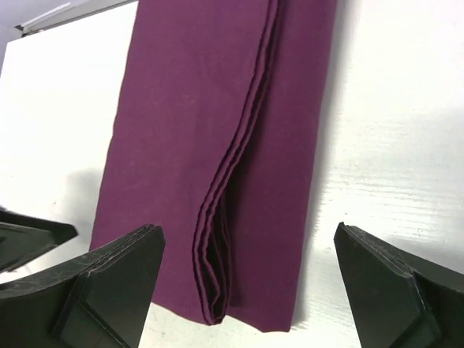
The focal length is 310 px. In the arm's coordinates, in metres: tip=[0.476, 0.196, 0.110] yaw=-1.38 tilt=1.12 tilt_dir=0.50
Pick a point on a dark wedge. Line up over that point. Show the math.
Dark wedge: at (30, 235)
Where the gripper would land: (316, 232)
Gap right in the image ≈ -0.219 m
Gap up in the image ≈ -0.005 m
Image right, in the arm's axes = (cos(yaw), sin(yaw)) = (cos(-1.38), sin(-1.38)) = (0.190, -0.982)
Image up, in the arm's axes = (-sin(yaw), cos(yaw)) = (0.982, 0.190)
Move = gap right × image right + gap up × image up = -0.219 × (0.190, -0.982) + (-0.005) × (0.982, 0.190) = (-0.047, 0.214) m
Goal = tip + move = (0.476, 0.196) + (-0.047, 0.214) = (0.429, 0.410) m
Distance to move = √((-0.047)² + 0.214²) = 0.219 m
Already lined up (within 0.02 m)? 0.219 ≥ 0.02, so no
